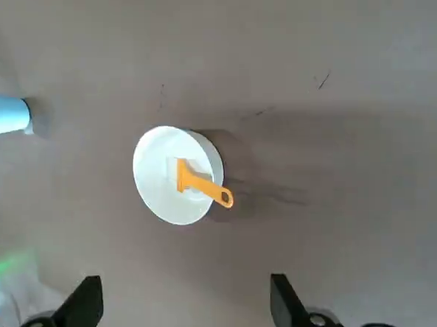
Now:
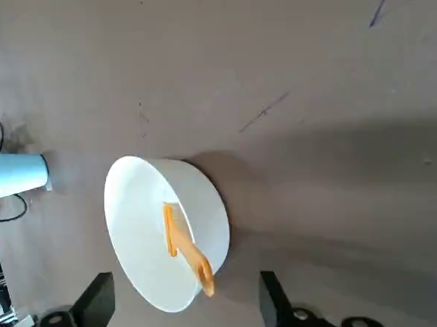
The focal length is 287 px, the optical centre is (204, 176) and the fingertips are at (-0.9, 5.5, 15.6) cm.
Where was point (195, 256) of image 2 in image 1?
[219, 189]
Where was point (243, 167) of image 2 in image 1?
[240, 142]
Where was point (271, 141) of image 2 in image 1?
[261, 130]
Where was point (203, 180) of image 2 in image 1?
[212, 147]
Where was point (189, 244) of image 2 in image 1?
[208, 182]
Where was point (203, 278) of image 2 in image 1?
[224, 200]
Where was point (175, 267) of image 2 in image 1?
[182, 199]
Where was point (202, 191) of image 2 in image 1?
[214, 154]
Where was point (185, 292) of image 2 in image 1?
[192, 214]
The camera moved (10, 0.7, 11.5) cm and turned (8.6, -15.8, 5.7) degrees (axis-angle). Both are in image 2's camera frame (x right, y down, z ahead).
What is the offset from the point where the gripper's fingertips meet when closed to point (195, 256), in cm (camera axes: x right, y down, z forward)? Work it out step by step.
Match in image 1: (219, 189)
Lens distortion: small
With the camera's turn undone = (219, 189) rotated by (-8.6, 15.8, -5.7) degrees = (306, 229)
Disparity in x = 306 - 195 = 111 px
Pixels from centre = 306 - 204 = 102 px
Depth = (focal length * move right - pixels from centre * move ahead) / disparity = (287 * 10 - 102 * 11.5) / 111 = (2870 - 1173) / 111 = 1697 / 111 = 15.3 cm
Right of the camera = (x - centre x) * depth / focal length = (195 - 204) * 15.3 / 287 = -0.5 cm
Down from the camera = (y - centre y) * depth / focal length = (256 - 176) * 15.3 / 287 = 4.3 cm
From the fingertips = (right, down, depth) - fingertips = (-0.5, 4.3, 15.3) - (-0.9, 5.5, 15.6) = (0.4, -1.2, -0.3) cm
Between the fingers? maybe
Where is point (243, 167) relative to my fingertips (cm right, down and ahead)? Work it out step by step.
Match in image 1: (240, 142)
Lens distortion: small
With the camera's turn undone = (240, 142) rotated by (-8.6, 15.8, -5.7) degrees = (323, 177)
Disparity in x = 323 - 243 = 80 px
Pixels from centre = 323 - 204 = 119 px
Depth = (focal length * move right - pixels from centre * move ahead) / disparity = (287 * 10 - 119 * 11.5) / 80 = (2870 - 1368.5) / 80 = 1501.5 / 80 = 18.8 cm
Right of the camera = (x - centre x) * depth / focal length = (243 - 204) * 18.8 / 287 = 2.6 cm
Down from the camera = (y - centre y) * depth / focal length = (167 - 176) * 18.8 / 287 = -0.6 cm
From the fingertips = (right, down, depth) - fingertips = (2.6, -0.6, 18.8) - (-0.9, 5.5, 15.6) = (3.5, -6.1, 3.2) cm
Between the fingers? no
